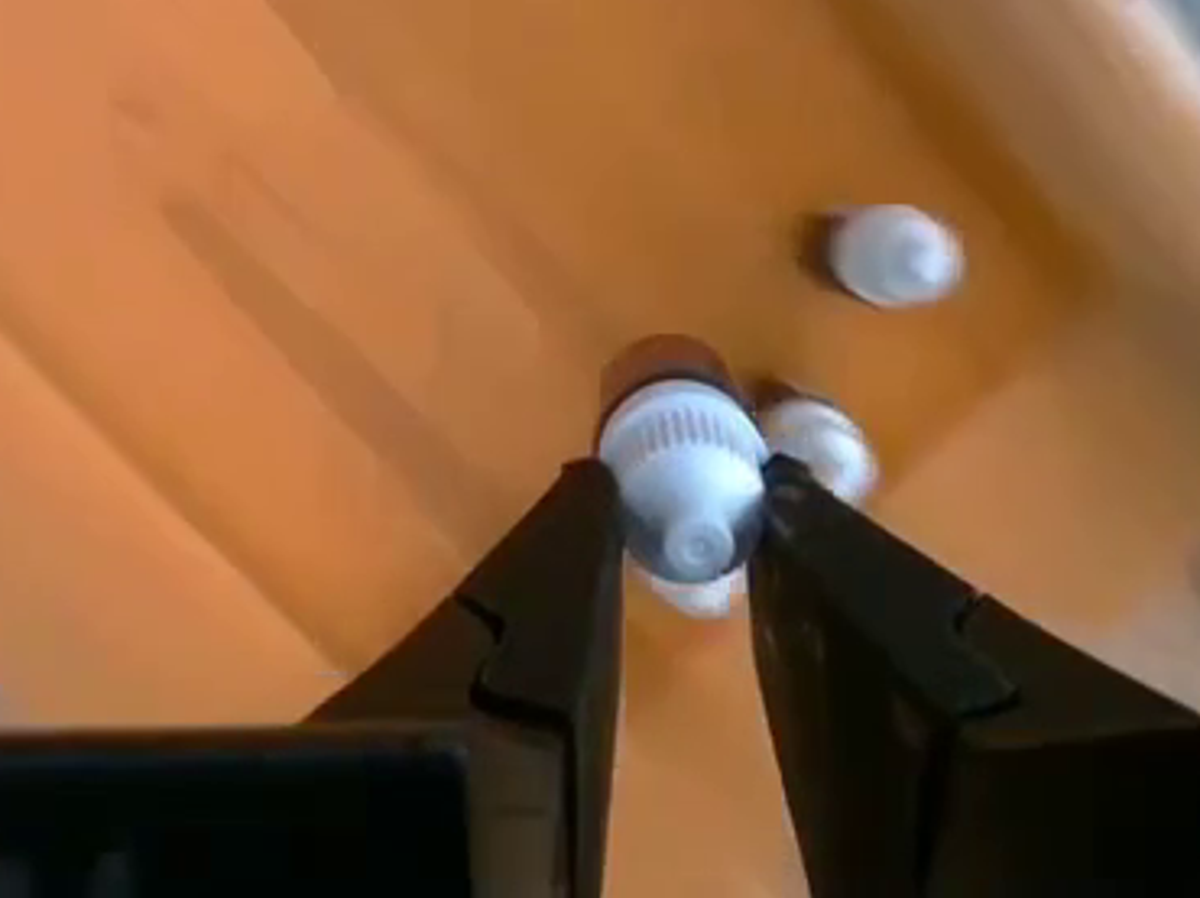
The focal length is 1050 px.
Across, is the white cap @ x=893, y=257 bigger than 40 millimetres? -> no
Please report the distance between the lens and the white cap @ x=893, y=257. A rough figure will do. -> 18 centimetres
